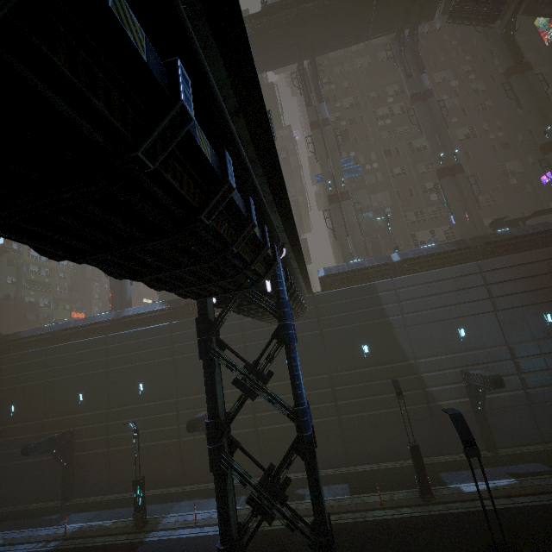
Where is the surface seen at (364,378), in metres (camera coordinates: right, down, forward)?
(6.24, 7.21, 19.47)

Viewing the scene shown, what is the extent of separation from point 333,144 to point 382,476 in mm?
28618

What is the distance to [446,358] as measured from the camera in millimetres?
18875

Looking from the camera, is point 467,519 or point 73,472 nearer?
point 467,519

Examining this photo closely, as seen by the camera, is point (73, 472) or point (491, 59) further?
point (491, 59)

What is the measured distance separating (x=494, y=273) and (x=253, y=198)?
21.2m

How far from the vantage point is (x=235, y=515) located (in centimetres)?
782

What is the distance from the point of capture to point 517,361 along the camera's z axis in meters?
18.2

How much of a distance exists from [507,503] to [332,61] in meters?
49.3

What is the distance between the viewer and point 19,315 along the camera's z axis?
153 ft

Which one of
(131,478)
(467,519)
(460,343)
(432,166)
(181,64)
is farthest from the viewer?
(432,166)

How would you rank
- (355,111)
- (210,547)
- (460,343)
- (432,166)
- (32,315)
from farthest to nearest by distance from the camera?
1. (32,315)
2. (355,111)
3. (432,166)
4. (460,343)
5. (210,547)

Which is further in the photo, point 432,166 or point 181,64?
point 432,166

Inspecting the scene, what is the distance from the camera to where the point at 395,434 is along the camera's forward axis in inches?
731

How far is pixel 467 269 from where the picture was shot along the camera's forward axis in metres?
19.9

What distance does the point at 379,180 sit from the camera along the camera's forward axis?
113 feet

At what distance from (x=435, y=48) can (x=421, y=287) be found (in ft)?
122

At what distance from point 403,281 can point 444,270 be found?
3006 millimetres

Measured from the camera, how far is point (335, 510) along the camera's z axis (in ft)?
46.1

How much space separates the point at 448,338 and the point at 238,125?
20.6 metres

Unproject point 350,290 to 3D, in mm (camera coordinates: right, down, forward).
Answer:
(5677, 1083, 21000)

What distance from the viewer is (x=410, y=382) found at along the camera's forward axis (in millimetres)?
18906

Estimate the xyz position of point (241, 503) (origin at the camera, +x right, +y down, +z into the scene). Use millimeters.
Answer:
(-2067, 13445, 16328)
